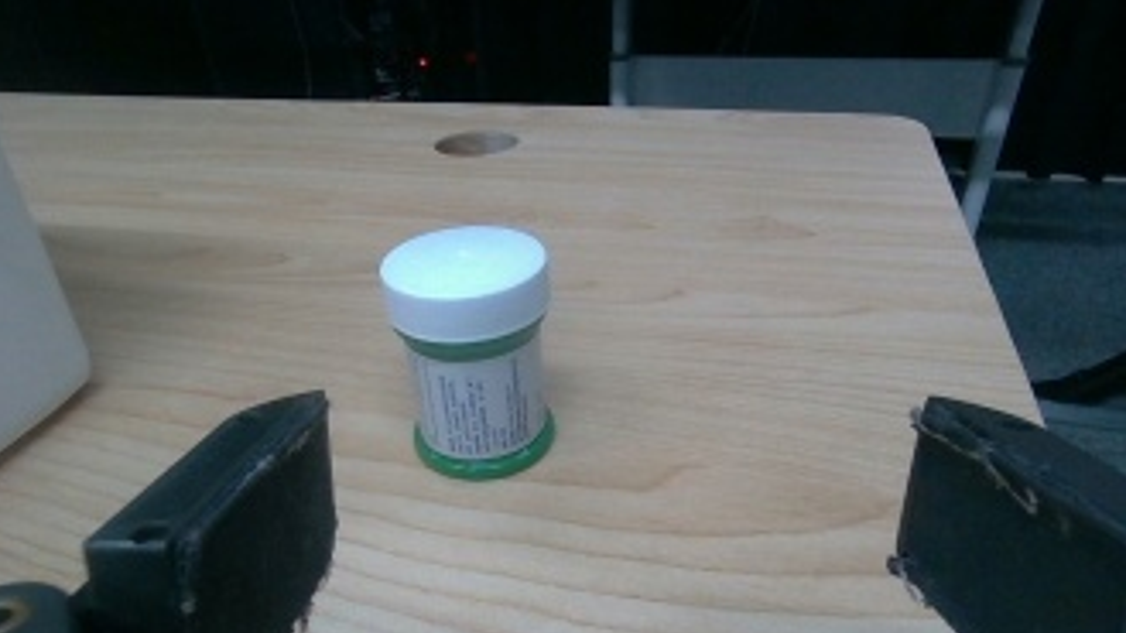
Length of the small bottle (longest side)?
2.5 inches.

Tell me if the small bottle would slide into a 0.8 inches opening without touching the sides.
No.

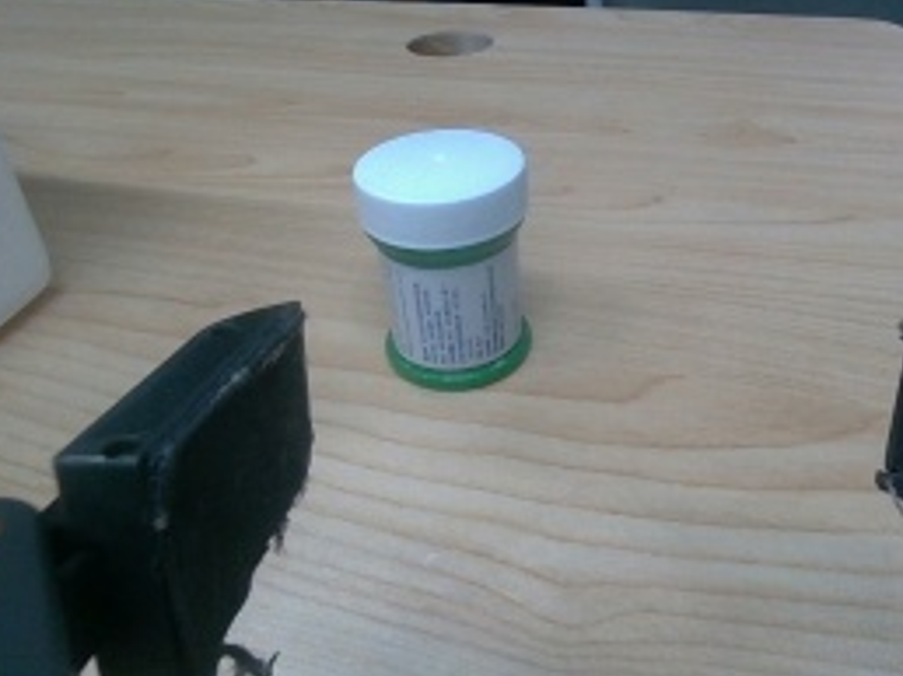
Tell me if the white lid would slide into a 0.8 inches opening without touching the sides.
No.

